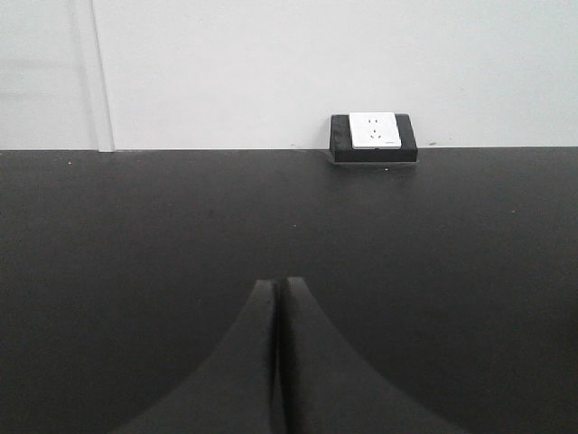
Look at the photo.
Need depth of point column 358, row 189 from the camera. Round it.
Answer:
About 67 centimetres
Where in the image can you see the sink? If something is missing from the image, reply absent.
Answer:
absent
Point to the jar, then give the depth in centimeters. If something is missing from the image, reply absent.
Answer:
absent
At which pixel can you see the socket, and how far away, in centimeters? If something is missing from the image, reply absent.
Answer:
column 375, row 136, 81 centimetres
